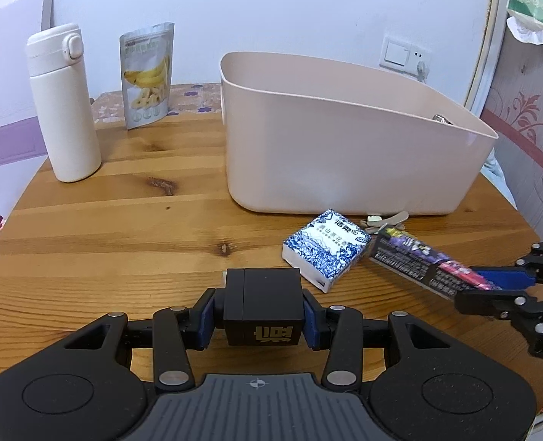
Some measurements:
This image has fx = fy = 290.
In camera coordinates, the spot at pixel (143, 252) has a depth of 21.5 cm.
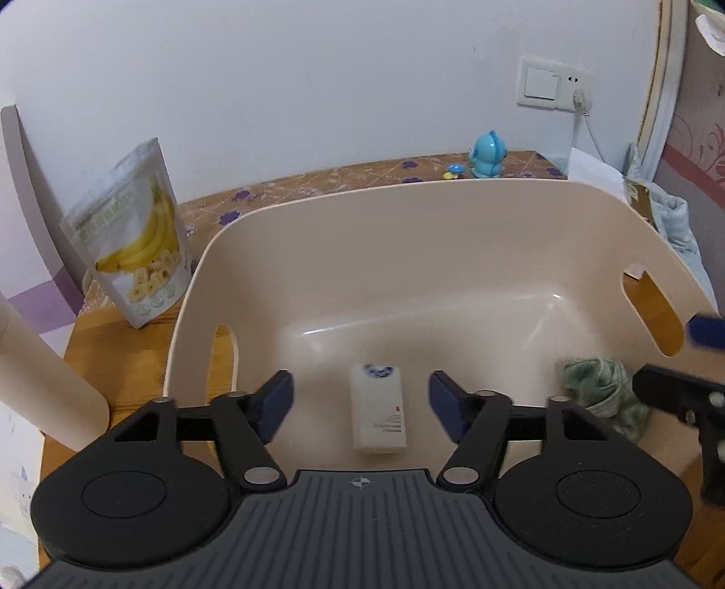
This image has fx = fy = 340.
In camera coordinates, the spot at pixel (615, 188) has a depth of 30.2 cm.
